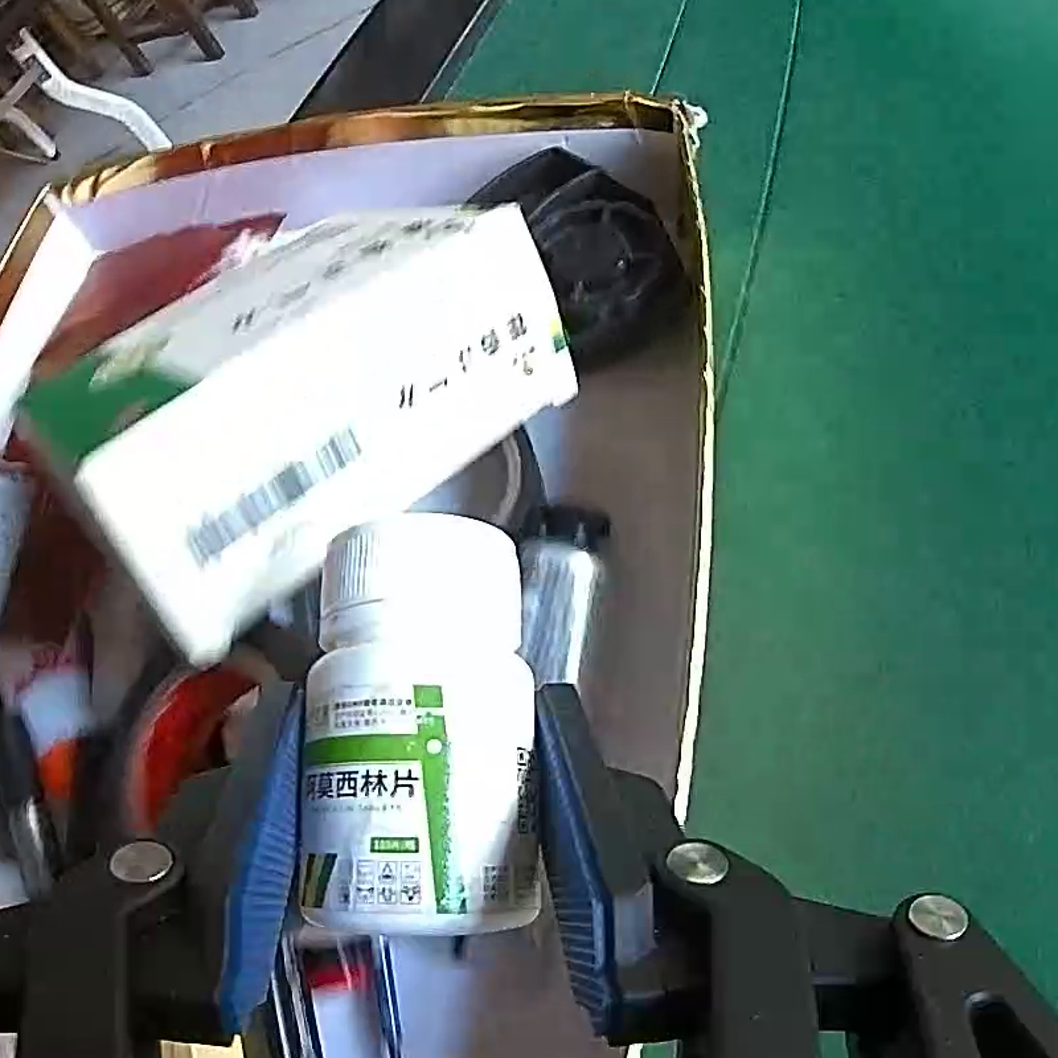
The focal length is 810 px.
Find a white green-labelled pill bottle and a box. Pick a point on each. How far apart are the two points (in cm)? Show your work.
White green-labelled pill bottle: pixel (421, 689), depth ≈ 9.6 cm
Box: pixel (347, 366), depth ≈ 14.1 cm
Gap across the image ≈ 4.8 cm
Depth gap = 14.1 - 9.6 = 4.5 cm
Distance = √(gap across the image² + depth gap²) = √(4.8² + 4.5²) = 6.6 cm
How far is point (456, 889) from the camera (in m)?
0.088
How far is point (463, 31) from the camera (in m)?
0.305
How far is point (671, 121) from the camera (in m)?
0.190
